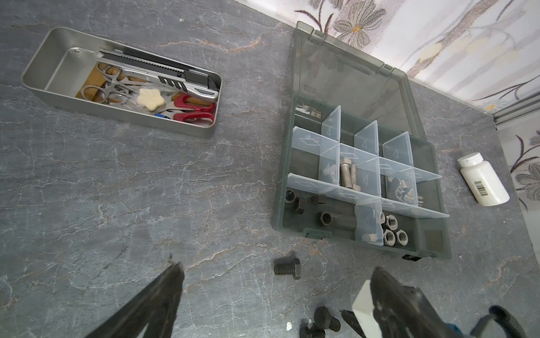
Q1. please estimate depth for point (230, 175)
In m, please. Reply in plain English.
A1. In camera coordinates, point (230, 175) has a depth of 0.266 metres.

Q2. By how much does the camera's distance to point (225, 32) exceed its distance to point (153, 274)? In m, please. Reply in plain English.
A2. The depth gap between point (153, 274) and the farther point (225, 32) is 0.122 metres.

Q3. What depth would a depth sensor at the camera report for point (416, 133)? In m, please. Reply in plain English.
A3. Along the camera's viewing axis, point (416, 133) is 0.397 metres out.

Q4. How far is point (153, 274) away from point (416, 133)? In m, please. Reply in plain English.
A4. A straight line from point (153, 274) to point (416, 133) would be 0.505 metres long.

